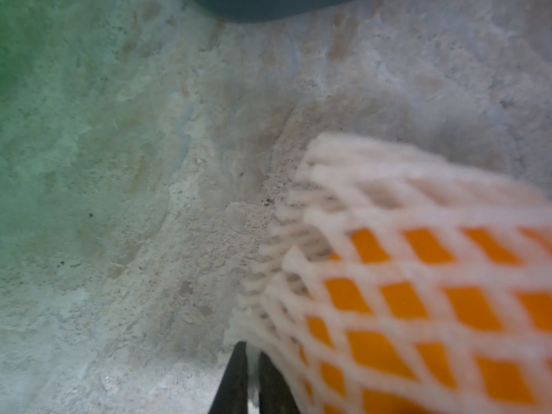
### The spot at x=363, y=31 is how far from the camera? Reply in plain English.
I'd say 8.9 cm.

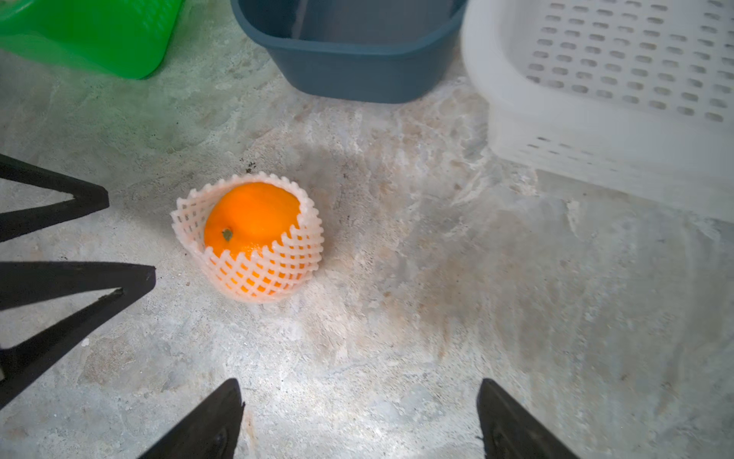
### The spot at x=195, y=70 is how far from the camera? Reply in plain English.
I'd say 26.0 cm.

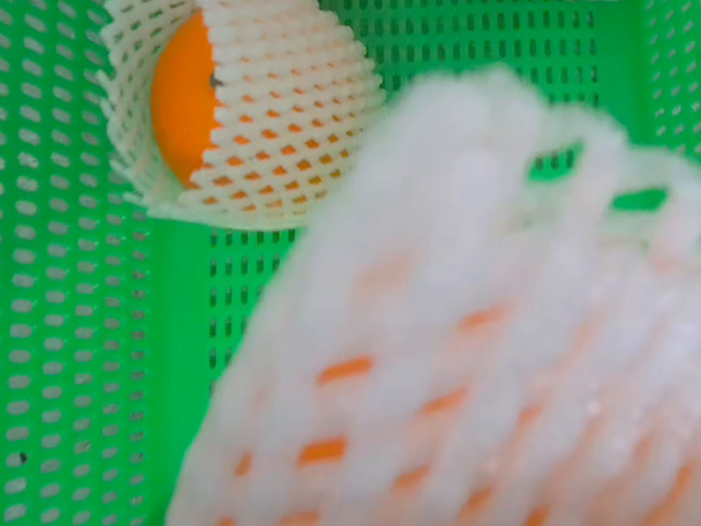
### The spot at x=14, y=231 is how far from the camera? Reply in plain English.
I'd say 22.2 cm.

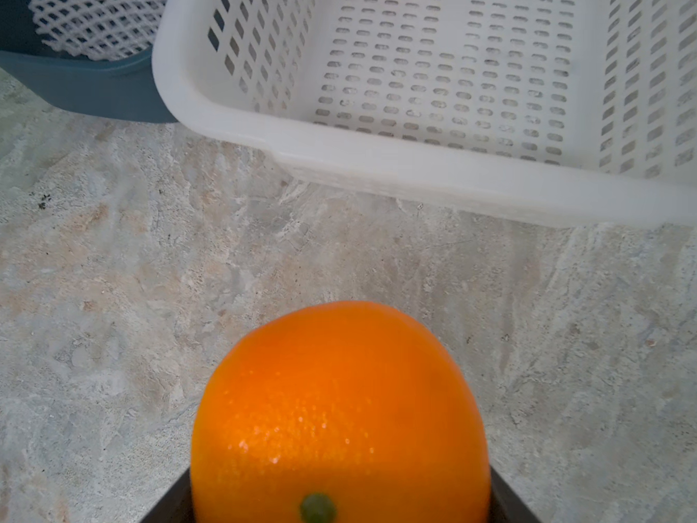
### The spot at x=215, y=300 is how far from the camera? Reply in plain English.
I'd say 22.9 cm.

